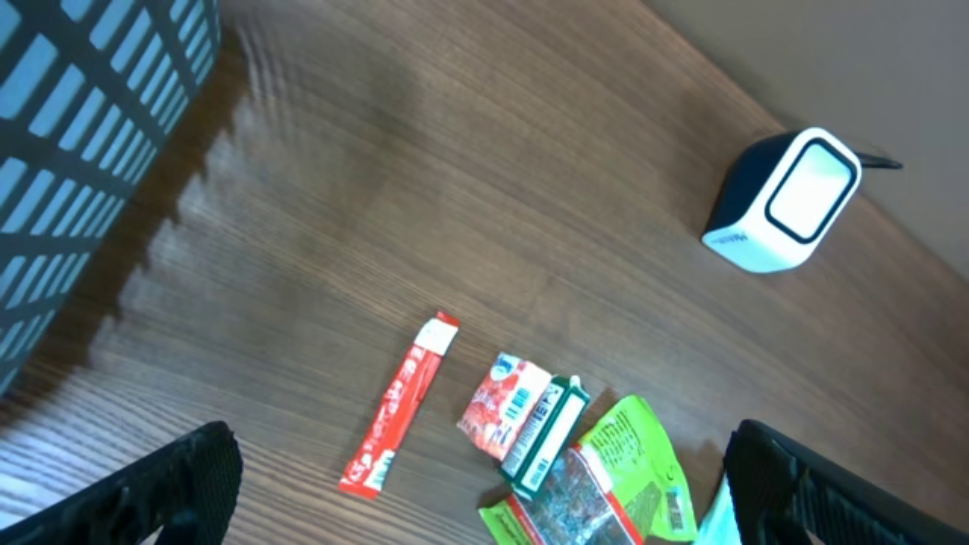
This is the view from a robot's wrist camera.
Seen from the camera, which is farther off, the long red packet located at 365,474 or the white barcode scanner?
The white barcode scanner

The length of the snack packet located at 512,386 is what? Roughly is fine.
7 cm

The snack packet located at 512,386 — depth? Roughly is fine.
37 cm

